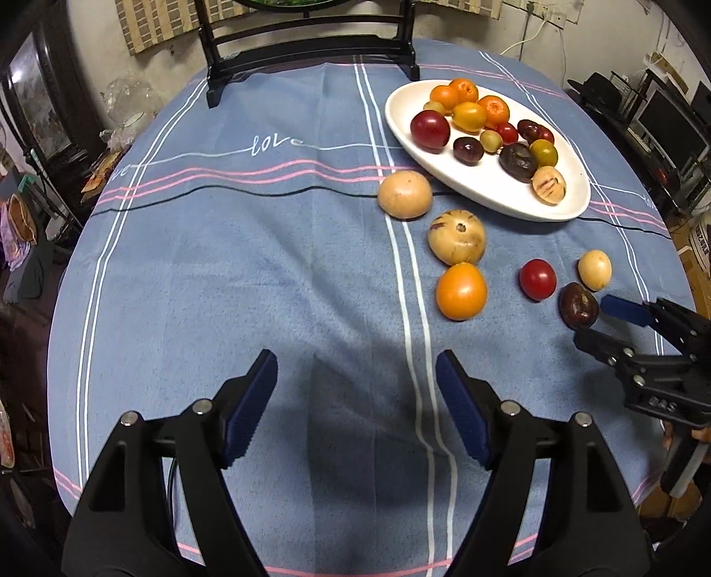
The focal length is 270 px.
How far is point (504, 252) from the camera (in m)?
0.208
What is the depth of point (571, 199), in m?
0.220
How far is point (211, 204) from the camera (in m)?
0.222
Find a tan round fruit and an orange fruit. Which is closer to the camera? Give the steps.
Tan round fruit: at (405, 191), depth: about 20.3 cm
Orange fruit: at (462, 291), depth: about 16.4 cm
Compare the depths: 16.4 < 20.3
Closer to the camera: orange fruit
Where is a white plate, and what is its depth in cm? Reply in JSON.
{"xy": [485, 183], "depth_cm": 23.4}
